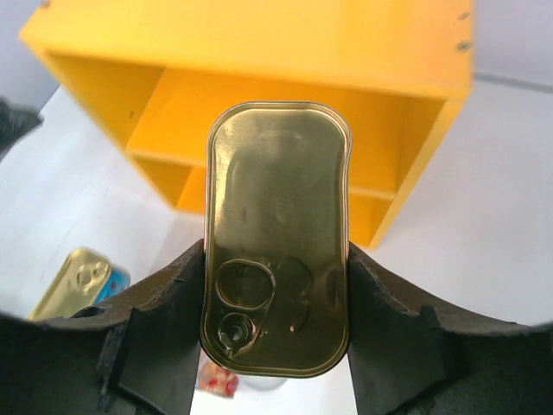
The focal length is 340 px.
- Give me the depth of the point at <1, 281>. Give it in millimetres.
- 556 millimetres or so.
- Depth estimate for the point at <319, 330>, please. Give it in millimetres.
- Looks like 118 millimetres.
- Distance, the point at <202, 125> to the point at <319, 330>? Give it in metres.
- Around 0.349 metres.
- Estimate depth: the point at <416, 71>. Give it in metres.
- About 0.225 metres.
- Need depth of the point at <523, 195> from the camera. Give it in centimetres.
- 55.2 centimetres.
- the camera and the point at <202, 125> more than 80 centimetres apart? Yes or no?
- no
